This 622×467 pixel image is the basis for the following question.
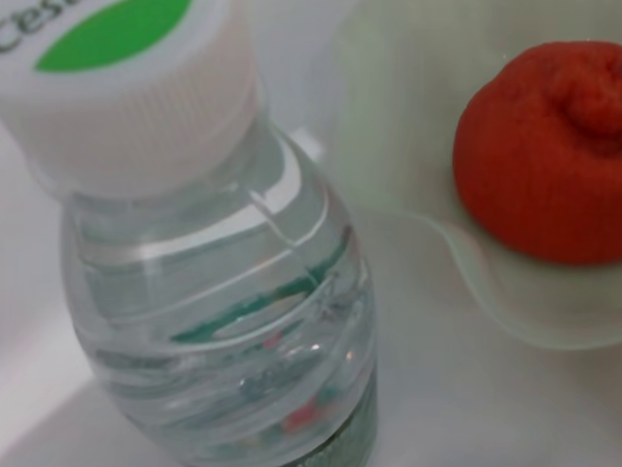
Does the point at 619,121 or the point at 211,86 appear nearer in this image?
the point at 211,86

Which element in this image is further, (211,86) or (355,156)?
(355,156)

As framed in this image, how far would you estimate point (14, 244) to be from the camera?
27.4cm

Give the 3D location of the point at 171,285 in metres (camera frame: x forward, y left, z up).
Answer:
(0.093, 0.021, -0.008)

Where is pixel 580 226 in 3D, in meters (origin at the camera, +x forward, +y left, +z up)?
(0.213, -0.091, 0.002)

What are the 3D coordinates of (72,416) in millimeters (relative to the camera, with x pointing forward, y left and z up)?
(230, 86, -66)

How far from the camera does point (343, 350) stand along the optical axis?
4.74 inches

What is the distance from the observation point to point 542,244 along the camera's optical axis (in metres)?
0.224

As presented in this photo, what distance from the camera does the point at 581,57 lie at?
0.699ft

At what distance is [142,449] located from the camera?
0.725ft

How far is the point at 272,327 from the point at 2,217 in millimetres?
223

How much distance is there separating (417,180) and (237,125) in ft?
0.625

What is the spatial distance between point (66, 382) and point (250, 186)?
0.179 metres

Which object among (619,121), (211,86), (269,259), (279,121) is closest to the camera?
(211,86)

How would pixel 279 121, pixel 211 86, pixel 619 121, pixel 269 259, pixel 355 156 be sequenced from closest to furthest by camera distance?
pixel 211 86, pixel 269 259, pixel 619 121, pixel 355 156, pixel 279 121

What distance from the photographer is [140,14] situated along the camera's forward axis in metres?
0.070

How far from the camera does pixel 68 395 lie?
235 millimetres

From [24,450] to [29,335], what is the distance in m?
0.045

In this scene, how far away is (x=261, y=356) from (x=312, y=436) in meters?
0.035

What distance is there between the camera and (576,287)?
0.236 metres

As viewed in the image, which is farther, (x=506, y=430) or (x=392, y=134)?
(x=392, y=134)

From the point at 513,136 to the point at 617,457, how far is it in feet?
0.361

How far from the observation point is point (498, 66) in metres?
0.286
